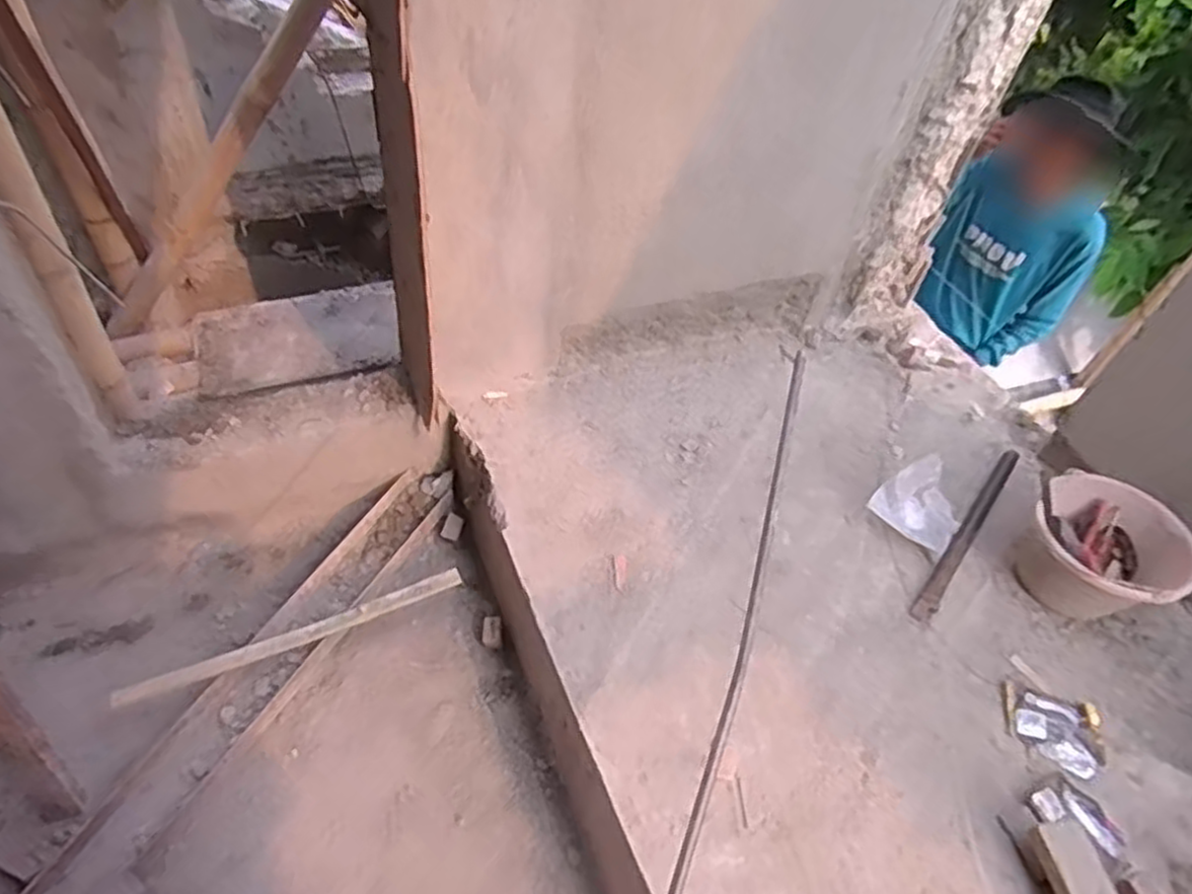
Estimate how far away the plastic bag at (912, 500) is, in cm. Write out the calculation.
Opposite edges: (874, 491), (947, 548)
Physical size ≈ 16.5 cm
Size in the image = sqrt((947 - 874)^2 + (548 - 491)^2) = 93 px
Focal length ≈ 750 px
Distance from the camera = focal length * physical size / size in the image = 750 * 16.5 / 93 = 133.1 cm
